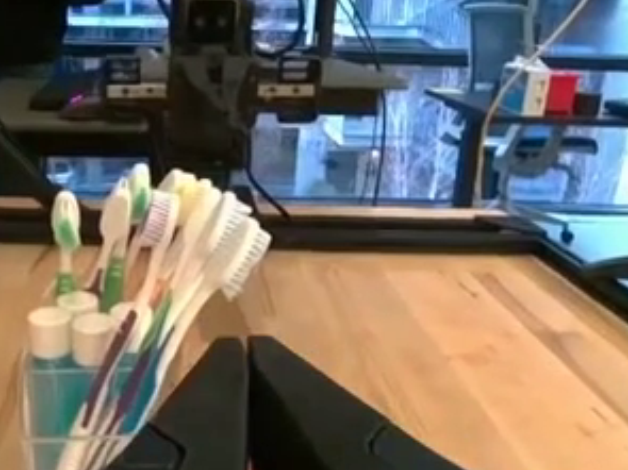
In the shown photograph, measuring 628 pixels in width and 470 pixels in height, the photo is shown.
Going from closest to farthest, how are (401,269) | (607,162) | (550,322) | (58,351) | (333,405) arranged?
(333,405) → (58,351) → (550,322) → (401,269) → (607,162)

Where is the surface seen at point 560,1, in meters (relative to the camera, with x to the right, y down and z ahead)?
(1.262, -1.224, 3.887)

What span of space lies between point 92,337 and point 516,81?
90.35 inches

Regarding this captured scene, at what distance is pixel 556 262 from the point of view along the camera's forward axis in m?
0.772

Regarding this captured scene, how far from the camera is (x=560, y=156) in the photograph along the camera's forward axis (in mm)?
3724

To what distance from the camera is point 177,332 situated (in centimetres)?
27.4

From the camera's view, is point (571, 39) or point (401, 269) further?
point (571, 39)

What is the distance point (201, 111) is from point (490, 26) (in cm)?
306.6

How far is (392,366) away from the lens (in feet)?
1.737

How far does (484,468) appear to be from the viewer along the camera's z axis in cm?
41.9

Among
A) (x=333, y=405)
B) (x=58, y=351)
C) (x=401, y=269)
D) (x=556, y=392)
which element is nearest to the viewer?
(x=333, y=405)

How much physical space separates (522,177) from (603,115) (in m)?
0.917

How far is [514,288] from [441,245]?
106 millimetres

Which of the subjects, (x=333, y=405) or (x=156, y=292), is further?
(x=156, y=292)

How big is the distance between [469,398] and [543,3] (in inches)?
149.24

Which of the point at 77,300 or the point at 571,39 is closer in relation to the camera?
the point at 77,300

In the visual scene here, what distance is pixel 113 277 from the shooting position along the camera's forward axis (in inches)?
13.83

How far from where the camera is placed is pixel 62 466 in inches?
11.37

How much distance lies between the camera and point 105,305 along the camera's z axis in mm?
355

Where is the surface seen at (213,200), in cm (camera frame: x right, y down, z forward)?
(-4.8, -1.6, 32.6)

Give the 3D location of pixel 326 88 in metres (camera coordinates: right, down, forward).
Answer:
(0.016, -0.240, 1.152)

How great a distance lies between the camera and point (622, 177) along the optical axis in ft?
12.670

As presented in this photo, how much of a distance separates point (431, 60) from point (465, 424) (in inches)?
140.80
